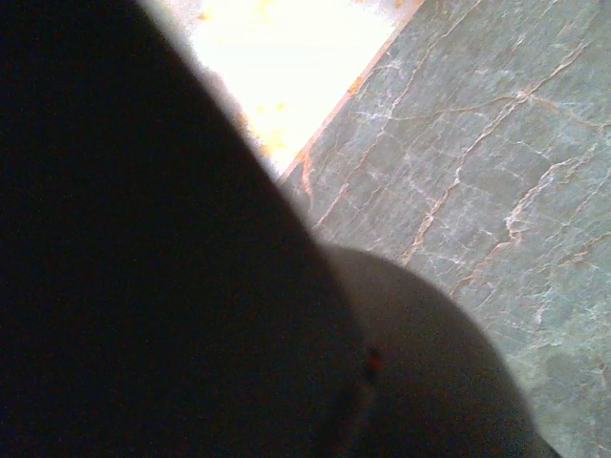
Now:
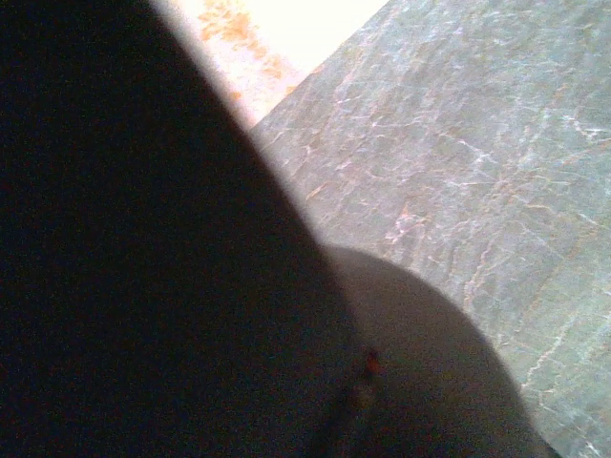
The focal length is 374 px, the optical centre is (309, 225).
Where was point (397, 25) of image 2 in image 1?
out of view
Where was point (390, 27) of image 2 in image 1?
out of view
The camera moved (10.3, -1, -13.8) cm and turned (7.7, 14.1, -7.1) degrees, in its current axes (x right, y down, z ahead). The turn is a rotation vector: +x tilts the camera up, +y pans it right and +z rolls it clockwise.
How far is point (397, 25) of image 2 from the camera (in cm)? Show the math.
In image 1: out of view, so can't triangulate
Depth ≈ 35.0 cm
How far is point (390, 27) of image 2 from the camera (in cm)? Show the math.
In image 1: out of view, so can't triangulate
Depth ≈ 35.4 cm
